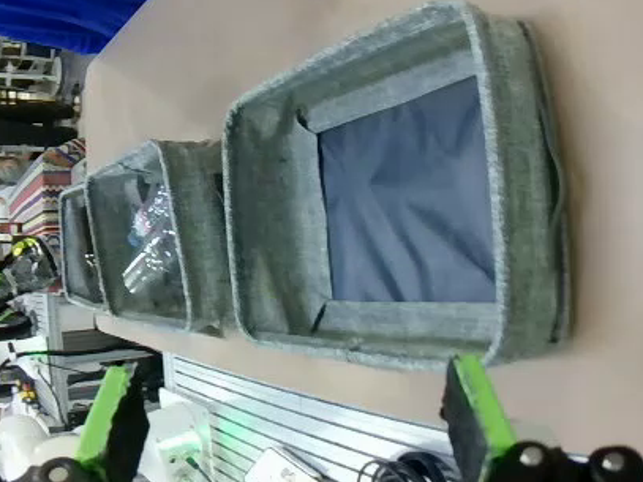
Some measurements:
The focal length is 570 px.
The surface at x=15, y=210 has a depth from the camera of 2585 mm.
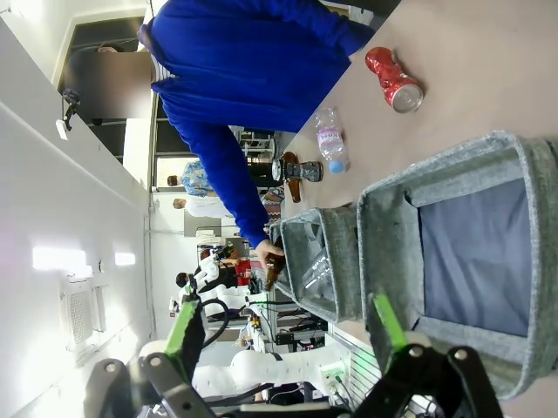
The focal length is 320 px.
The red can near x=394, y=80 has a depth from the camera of 406 mm.
